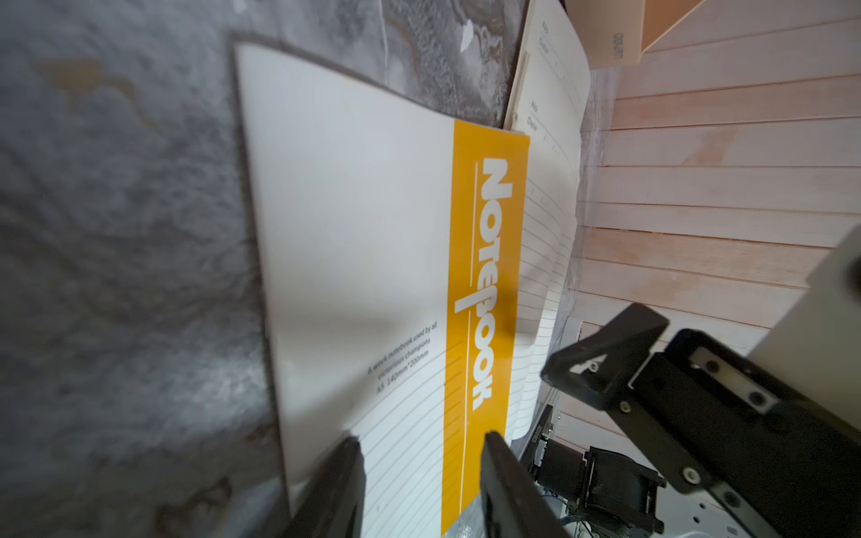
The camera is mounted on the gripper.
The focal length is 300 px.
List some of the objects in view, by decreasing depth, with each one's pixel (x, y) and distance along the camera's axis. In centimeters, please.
brown cardboard box: [611, 33]; 20.6 cm
open lined notebook: [414, 258]; 10.5 cm

